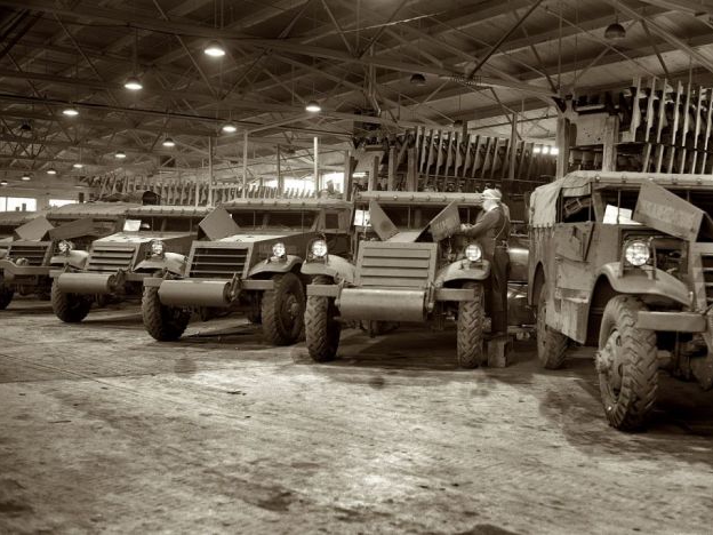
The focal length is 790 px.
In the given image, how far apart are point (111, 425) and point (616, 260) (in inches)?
143

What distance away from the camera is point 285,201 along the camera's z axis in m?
9.71

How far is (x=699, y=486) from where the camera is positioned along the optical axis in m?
3.87

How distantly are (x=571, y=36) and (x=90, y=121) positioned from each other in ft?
42.4

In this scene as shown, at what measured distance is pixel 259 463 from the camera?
411cm

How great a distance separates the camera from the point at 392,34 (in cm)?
1351

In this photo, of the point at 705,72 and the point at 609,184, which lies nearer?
the point at 609,184

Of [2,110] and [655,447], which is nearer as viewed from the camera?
[655,447]

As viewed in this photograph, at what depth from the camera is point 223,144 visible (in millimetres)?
27701

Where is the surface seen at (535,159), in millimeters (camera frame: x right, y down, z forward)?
(3474, -2098, 15330)

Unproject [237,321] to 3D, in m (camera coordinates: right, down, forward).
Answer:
(-1.72, 0.78, 11.35)

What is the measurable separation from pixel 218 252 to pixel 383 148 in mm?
6511

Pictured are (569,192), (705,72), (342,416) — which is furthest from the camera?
(705,72)

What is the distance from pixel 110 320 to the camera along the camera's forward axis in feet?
37.0

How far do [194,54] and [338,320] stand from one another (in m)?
11.9

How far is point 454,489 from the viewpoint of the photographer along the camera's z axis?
3740mm

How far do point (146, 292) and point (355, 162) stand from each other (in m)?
6.88

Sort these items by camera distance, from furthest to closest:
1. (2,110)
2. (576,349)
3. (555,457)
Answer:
1. (2,110)
2. (576,349)
3. (555,457)

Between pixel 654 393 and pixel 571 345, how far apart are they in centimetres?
369

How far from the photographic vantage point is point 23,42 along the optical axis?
15515mm

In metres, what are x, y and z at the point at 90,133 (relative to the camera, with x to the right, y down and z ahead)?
(-8.45, -4.27, 25.00)

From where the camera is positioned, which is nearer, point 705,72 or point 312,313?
point 312,313

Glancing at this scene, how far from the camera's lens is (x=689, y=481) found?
3.94m
